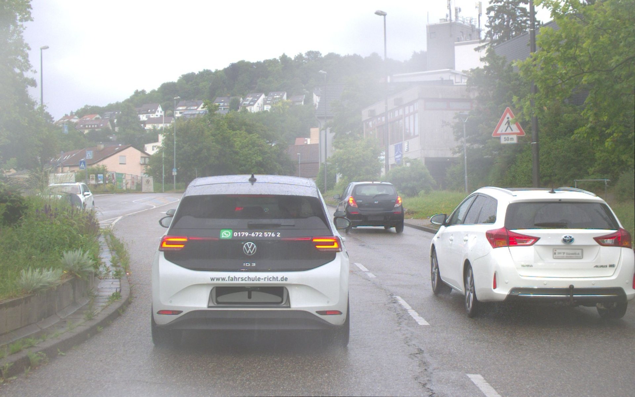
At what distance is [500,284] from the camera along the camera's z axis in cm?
1152

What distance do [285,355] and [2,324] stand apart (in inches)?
92.9

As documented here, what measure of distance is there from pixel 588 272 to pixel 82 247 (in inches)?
244

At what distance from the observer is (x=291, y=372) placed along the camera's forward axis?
9.18 meters

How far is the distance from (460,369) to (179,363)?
7.59ft

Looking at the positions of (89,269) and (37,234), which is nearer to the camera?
(89,269)

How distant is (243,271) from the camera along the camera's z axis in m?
9.22

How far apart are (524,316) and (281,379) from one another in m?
3.32

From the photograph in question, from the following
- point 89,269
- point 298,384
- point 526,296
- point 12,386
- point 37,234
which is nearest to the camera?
point 12,386

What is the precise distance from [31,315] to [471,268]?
512 centimetres

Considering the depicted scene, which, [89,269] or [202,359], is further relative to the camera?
[89,269]

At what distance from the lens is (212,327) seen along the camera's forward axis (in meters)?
9.19

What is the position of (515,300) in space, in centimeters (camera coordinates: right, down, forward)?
(201, 105, 1134)

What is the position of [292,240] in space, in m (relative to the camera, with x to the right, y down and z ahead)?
(-0.19, 0.37, 9.30)

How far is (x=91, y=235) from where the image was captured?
1499 cm

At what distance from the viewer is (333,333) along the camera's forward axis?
9294mm

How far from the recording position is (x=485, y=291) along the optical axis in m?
11.7

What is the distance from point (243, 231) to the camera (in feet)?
30.8

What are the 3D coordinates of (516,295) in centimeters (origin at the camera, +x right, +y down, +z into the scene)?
(200, 100, 1129)

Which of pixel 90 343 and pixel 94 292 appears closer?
pixel 90 343

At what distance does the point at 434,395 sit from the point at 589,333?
3.72 m

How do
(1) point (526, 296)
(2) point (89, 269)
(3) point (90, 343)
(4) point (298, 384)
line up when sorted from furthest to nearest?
1. (2) point (89, 269)
2. (1) point (526, 296)
3. (3) point (90, 343)
4. (4) point (298, 384)

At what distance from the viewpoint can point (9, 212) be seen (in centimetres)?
1287
